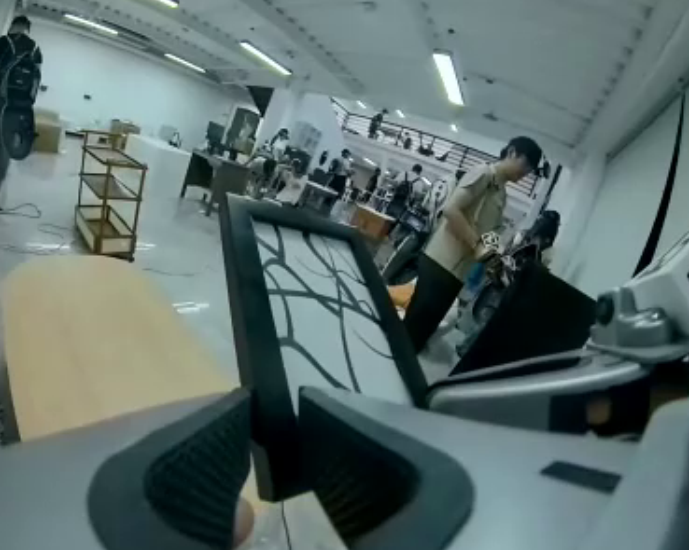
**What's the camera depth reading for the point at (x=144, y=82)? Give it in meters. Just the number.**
3.63

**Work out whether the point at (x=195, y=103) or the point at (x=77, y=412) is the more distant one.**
point at (x=195, y=103)

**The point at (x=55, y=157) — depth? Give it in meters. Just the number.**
2.48

